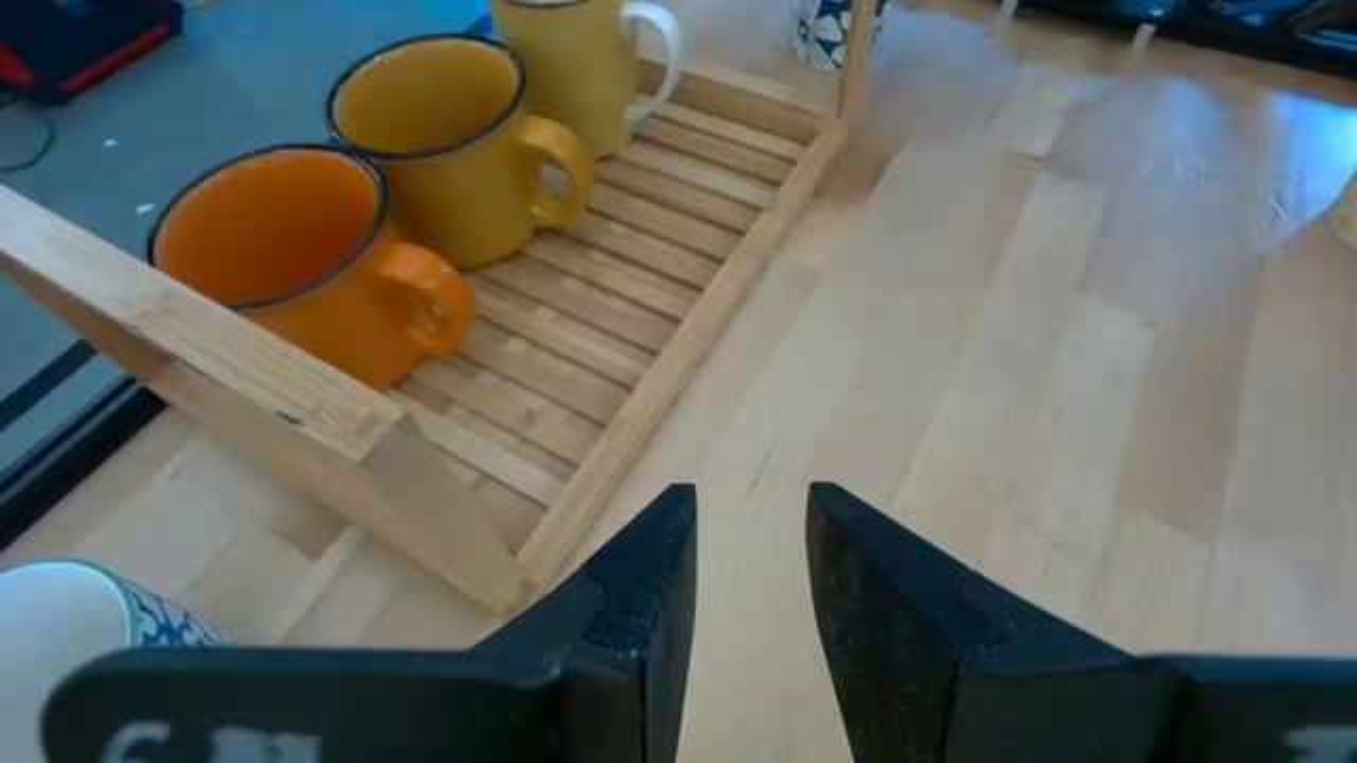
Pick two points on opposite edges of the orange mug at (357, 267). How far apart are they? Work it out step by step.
True span ≈ 14.5 cm
Edge pixels: (198, 181), (468, 328)
Apparent span = √((468 − 198)² + (328 − 181)²) = 307 px
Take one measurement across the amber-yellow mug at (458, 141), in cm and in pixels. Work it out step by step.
True span ≈ 13.3 cm
Edge pixels: (389, 47), (530, 238)
Apparent span = √((530 − 389)² + (238 − 47)²) = 237 px
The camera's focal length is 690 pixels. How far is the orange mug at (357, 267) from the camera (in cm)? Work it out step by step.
Distance = focal length × true span / apparent span = 690 × 14.5 / 307 = 32.6 cm
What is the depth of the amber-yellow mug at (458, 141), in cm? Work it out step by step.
Distance = focal length × true span / apparent span = 690 × 13.3 / 237 = 38.7 cm
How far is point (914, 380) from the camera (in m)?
0.38
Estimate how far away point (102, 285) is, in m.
0.21
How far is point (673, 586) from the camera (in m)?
0.07
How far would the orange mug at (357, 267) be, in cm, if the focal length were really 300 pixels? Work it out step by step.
Distance = focal length × true span / apparent span = 300 × 14.5 / 307 = 14.2 cm
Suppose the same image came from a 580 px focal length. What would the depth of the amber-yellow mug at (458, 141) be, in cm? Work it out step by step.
Distance = focal length × true span / apparent span = 580 × 13.3 / 237 = 32.5 cm
